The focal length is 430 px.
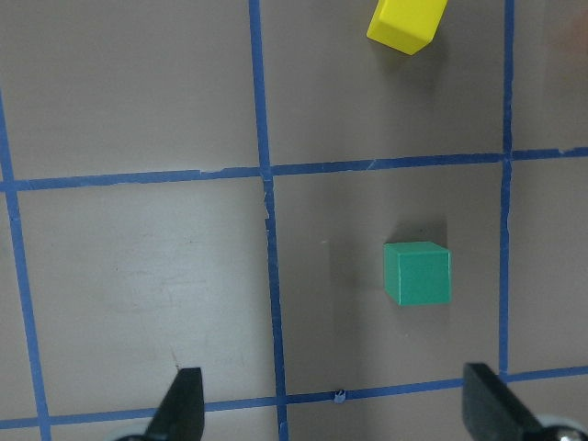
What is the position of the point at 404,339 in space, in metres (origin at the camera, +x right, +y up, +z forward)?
(0.114, -0.123, 0.448)

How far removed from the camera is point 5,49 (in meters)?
0.379

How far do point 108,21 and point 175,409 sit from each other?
377 mm

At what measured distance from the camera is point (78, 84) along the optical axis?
1.274ft

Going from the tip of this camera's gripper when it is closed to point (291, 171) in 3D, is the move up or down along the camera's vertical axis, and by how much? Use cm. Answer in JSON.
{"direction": "up", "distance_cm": 10.7}

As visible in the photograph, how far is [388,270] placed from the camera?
419 millimetres

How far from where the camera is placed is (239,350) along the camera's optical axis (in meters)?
0.436

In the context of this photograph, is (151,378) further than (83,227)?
Yes

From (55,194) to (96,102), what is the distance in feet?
0.311

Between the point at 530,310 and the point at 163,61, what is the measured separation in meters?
0.448

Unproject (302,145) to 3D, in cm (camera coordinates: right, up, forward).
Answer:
(0.6, 7.4, 41.2)

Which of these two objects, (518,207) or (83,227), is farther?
(518,207)

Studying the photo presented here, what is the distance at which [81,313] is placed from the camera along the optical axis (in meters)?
0.418

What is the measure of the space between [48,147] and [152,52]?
0.131m

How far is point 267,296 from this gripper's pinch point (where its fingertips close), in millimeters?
273

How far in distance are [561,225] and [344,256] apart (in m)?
0.231

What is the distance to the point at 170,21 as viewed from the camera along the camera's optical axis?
1.269ft

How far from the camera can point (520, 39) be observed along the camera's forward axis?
0.413 metres

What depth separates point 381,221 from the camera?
42.8 cm

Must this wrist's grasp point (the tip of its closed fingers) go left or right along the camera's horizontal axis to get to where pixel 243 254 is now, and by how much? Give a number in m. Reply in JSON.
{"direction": "left", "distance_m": 0.065}

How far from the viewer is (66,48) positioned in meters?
0.383

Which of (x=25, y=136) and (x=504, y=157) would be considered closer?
(x=25, y=136)

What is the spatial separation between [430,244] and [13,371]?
43.1 centimetres

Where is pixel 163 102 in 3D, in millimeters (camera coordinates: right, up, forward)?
(-124, 111, 396)

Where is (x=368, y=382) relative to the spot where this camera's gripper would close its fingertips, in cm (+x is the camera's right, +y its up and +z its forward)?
(6.4, -11.3, 29.1)
